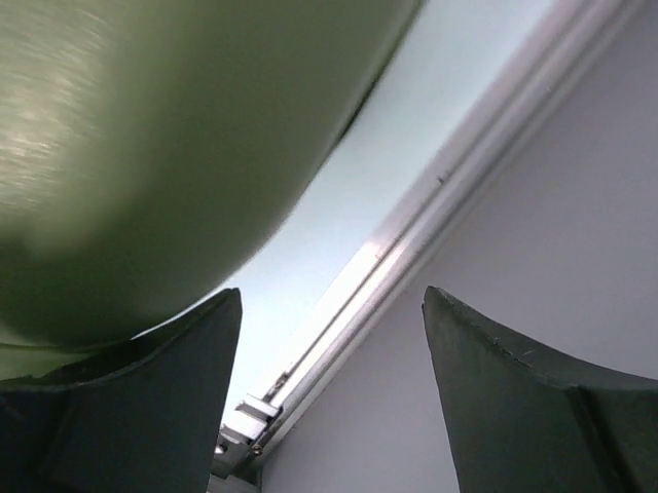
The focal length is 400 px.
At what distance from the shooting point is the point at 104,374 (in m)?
0.073

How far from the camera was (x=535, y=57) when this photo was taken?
30.6cm

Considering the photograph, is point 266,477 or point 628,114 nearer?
point 628,114

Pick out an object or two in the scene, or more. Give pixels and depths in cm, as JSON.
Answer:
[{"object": "luggage", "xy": [134, 133], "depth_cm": 6.9}]

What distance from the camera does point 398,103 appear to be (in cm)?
28.0

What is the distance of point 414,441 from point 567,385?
22.6 cm

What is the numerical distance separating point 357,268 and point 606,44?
261 millimetres

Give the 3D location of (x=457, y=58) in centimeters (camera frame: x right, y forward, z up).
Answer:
(8.6, 27.9, 13.4)

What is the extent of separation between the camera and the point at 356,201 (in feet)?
0.977

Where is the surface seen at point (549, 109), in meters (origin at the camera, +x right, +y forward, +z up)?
(0.176, 0.325, 0.114)

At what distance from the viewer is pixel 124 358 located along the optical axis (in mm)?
83

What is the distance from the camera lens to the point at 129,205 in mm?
75

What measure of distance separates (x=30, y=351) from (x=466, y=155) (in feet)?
1.000

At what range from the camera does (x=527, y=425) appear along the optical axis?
7.0 centimetres

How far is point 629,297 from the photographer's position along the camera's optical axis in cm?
20.1

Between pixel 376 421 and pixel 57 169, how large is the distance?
277 millimetres

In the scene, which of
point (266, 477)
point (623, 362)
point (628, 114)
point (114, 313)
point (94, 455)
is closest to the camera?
point (94, 455)

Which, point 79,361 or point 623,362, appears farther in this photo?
point 623,362
